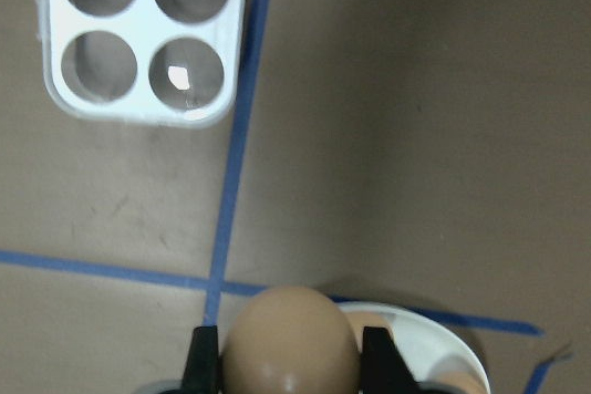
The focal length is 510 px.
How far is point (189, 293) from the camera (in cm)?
35.2
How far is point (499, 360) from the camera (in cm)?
35.9
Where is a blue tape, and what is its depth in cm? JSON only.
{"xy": [262, 0], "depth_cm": 28.3}
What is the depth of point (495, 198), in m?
0.317
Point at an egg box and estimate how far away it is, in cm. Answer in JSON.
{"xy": [142, 2], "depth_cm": 25.8}
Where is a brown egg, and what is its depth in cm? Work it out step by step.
Position in the image: (289, 354)
Opposite edges: (223, 370), (359, 370)
Apparent size = 359 - 223 = 136 px
True size ≈ 3.7 cm
Depth = focal length · true size / apparent size = 510 · 3.7 / 136 = 13.9 cm
